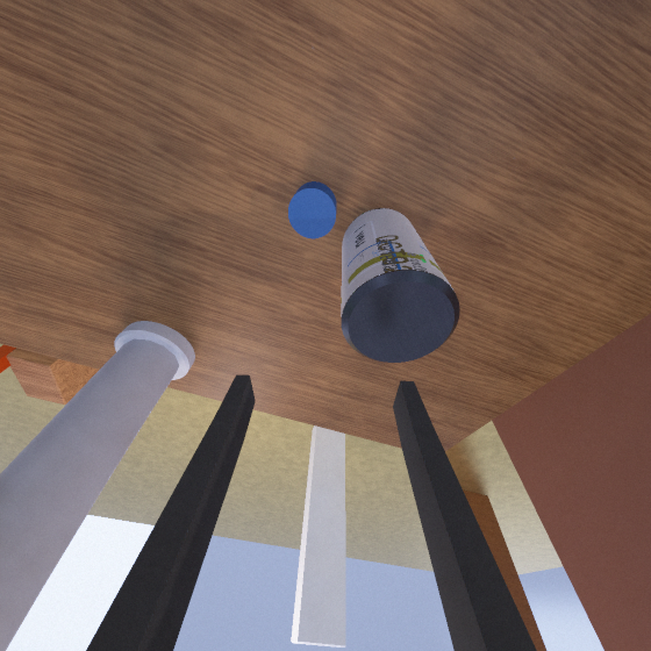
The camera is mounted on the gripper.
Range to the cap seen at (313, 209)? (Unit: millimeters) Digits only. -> 202
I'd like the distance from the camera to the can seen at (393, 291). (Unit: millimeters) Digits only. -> 133
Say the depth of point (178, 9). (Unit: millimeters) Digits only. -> 159
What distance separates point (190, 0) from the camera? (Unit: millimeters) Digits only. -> 156
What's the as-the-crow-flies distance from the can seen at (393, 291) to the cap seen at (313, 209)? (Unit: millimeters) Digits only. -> 109
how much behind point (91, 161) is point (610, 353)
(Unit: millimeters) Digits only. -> 253
